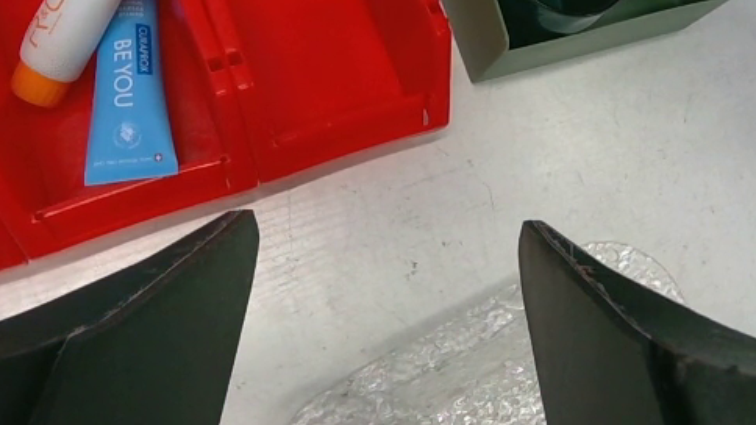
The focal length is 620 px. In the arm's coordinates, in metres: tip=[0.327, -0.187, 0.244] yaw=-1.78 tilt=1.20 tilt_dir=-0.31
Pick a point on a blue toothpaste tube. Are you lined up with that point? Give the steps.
Blue toothpaste tube: pixel (130, 149)
Spot straight below the gripper: (306, 298)
Gap right in the image ~ -0.099 m
Gap up in the image ~ 0.069 m
Image right, in the arm's axes = (cos(yaw), sin(yaw)) = (cos(-1.78), sin(-1.78)) = (-0.208, -0.978)
Image up, in the arm's axes = (-sin(yaw), cos(yaw)) = (0.978, -0.208)
Move = gap right * image right + gap up * image up = -0.099 * (-0.208, -0.978) + 0.069 * (0.978, -0.208) = (0.088, 0.082) m
Goal = tip + move = (0.327, -0.187) + (0.088, 0.082) = (0.415, -0.105) m
Length of the move = sqrt(0.088**2 + 0.082**2) = 0.120 m
Lined up (within 0.02 m)? 0.120 >= 0.02, so no
